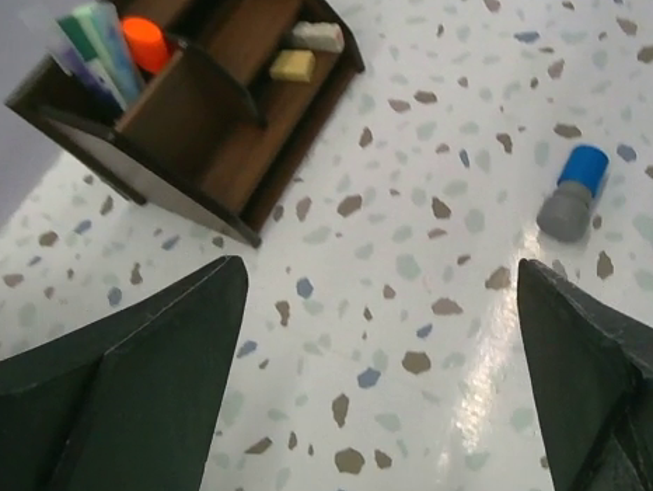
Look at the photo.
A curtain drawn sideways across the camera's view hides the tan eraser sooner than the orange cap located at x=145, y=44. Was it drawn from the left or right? right
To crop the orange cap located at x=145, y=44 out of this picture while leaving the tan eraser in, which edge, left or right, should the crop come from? left
